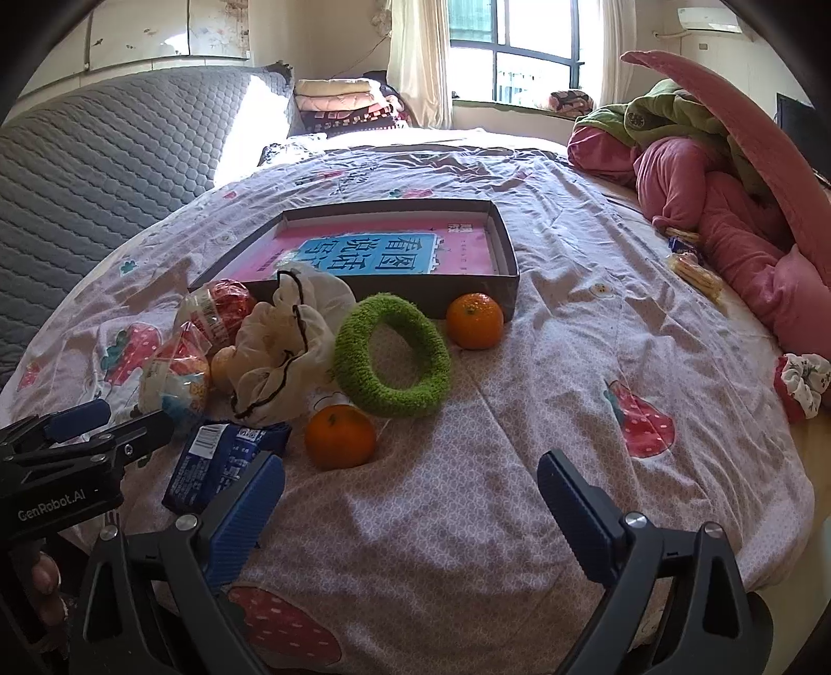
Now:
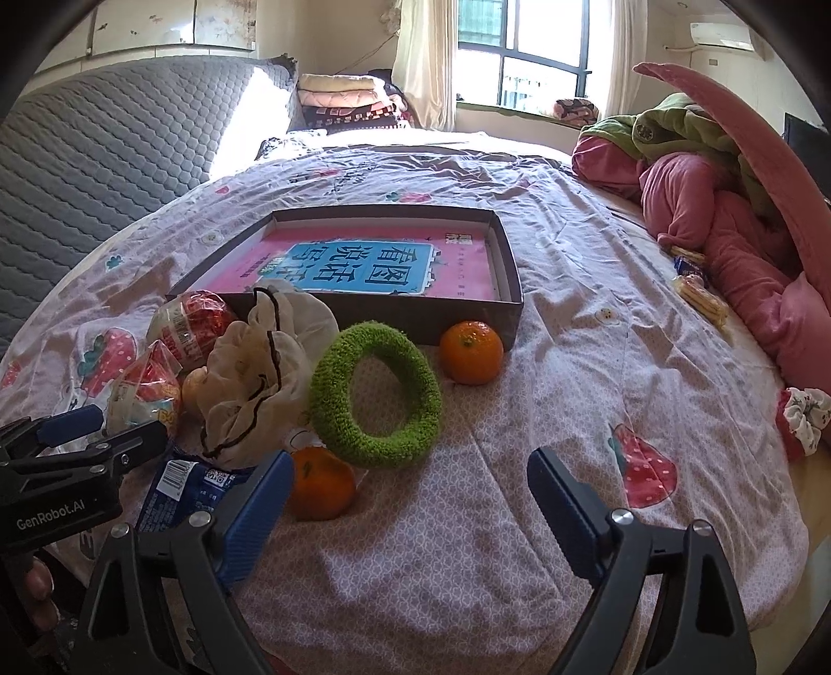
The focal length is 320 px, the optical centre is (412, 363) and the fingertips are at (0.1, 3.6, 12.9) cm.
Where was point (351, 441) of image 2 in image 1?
[371, 389]
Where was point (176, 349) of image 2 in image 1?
[205, 331]
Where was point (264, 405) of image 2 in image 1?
[293, 366]
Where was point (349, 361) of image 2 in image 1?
[368, 324]
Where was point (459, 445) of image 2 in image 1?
[467, 400]
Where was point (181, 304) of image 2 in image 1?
[207, 291]
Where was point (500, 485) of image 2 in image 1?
[506, 433]
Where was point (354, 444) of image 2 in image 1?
[374, 392]
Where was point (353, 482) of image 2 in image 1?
[373, 434]
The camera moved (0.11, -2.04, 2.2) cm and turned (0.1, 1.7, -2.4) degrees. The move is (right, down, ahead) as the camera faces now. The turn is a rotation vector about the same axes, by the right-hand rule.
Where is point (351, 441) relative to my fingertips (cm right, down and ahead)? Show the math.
In image 1: (371, 389)
Lens distortion: small
With the camera's turn undone = (371, 389) rotated by (-0.1, -1.7, 2.4) degrees = (360, 388)
Shift in y = 388 - 441 = -53 px
Pixels from centre = 388 - 363 = 25 px
Depth = (focal length × move down - pixels from centre × move ahead) / shift = (320 × (-2.04) - 25 × 2.2) / (-53) = (-652.8 - 55) / (-53) = -707.8 / (-53) = 13.4 cm
Right of the camera ≈ -2.7 cm
Down from the camera ≈ 3.4 cm
Offset = (right, down, depth) - fingertips = (-2.7, 3.4, 13.4) - (0.1, 3.6, 12.9) = (-2.8, -0.2, 0.5) cm
Between the fingers? maybe
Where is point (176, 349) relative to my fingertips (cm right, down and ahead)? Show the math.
In image 1: (205, 331)
Lens distortion: too large to triangulate
Depth by eye ≈ 17.7 cm
Right of the camera ≈ -16.3 cm
Down from the camera ≈ -1.0 cm
Offset = (right, down, depth) - fingertips = (-16.3, -1.0, 17.7) - (0.1, 3.6, 12.9) = (-16.4, -4.6, 4.8) cm
Between the fingers? no
